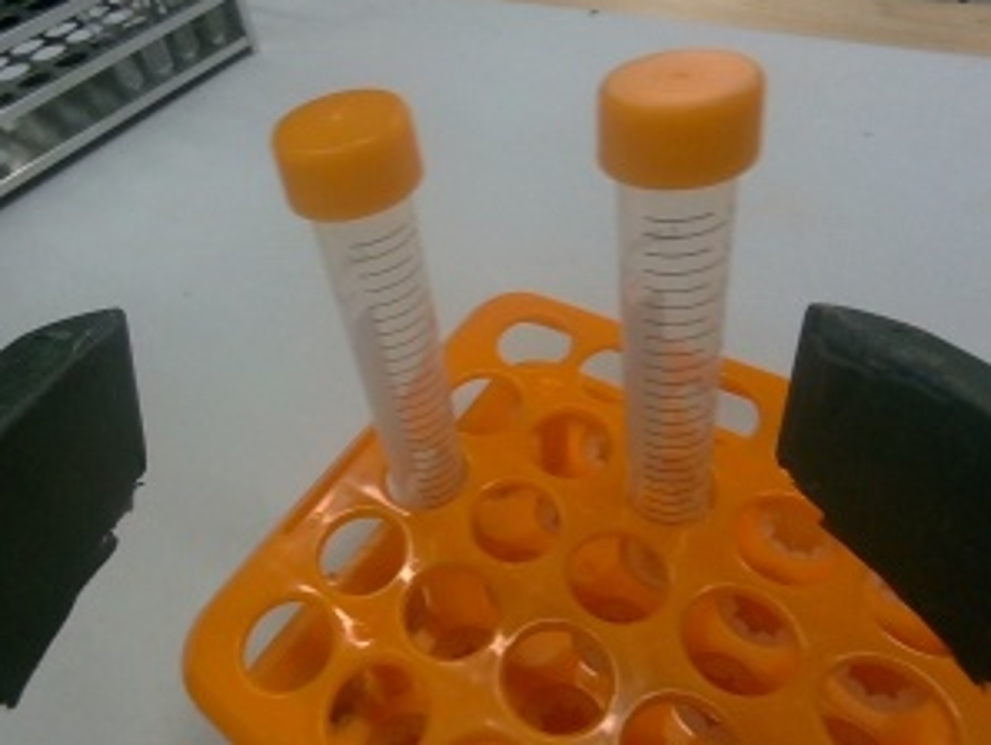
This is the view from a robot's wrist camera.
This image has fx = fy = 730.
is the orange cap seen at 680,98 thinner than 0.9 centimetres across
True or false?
False

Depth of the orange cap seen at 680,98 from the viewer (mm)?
91 millimetres

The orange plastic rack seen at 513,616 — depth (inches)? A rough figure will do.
5 inches

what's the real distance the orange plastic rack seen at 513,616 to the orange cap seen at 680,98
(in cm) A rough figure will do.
9 centimetres

